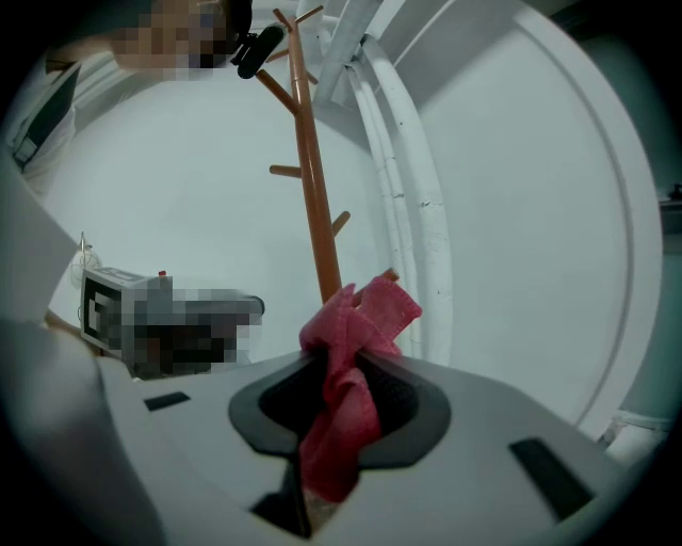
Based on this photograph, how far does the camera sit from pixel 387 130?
1.956 feet

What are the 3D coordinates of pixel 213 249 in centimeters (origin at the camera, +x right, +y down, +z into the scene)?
(-64.1, -10.9, 67.5)

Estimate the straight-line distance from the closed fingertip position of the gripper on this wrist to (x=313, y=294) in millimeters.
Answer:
744

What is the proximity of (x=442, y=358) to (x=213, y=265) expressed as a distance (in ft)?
3.51

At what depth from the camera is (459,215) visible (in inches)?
20.60

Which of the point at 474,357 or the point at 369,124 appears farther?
the point at 369,124

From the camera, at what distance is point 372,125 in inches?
24.84

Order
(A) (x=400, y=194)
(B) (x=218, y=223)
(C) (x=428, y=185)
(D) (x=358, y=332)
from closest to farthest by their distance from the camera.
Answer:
1. (D) (x=358, y=332)
2. (C) (x=428, y=185)
3. (A) (x=400, y=194)
4. (B) (x=218, y=223)

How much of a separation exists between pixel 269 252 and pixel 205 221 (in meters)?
0.39

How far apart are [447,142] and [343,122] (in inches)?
33.41

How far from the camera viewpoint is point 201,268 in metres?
0.65

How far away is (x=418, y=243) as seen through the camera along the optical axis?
0.57 m

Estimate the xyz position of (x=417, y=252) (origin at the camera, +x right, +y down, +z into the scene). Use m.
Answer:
(0.290, -0.071, 0.583)

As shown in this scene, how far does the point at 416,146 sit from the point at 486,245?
432 mm

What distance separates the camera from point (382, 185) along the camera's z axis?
66.1cm

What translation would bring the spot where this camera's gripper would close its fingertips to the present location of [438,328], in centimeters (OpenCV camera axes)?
(32.8, 14.1, 36.4)

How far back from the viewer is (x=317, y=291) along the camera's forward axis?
2.758 ft

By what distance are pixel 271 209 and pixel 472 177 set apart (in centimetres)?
90.0

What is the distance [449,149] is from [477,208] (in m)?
0.27

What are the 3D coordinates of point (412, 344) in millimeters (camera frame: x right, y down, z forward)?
(304, 319, 621)

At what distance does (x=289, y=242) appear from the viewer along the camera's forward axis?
78.9 cm

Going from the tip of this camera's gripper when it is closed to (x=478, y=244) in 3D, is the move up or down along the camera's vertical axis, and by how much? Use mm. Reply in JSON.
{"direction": "up", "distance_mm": 147}

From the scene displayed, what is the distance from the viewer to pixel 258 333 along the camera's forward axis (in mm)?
733

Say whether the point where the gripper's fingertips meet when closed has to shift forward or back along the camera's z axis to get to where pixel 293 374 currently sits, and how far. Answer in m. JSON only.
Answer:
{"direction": "back", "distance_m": 0.035}

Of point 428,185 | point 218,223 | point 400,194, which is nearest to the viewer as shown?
point 428,185

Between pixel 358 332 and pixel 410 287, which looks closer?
pixel 358 332

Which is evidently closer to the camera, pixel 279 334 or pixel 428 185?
pixel 428 185
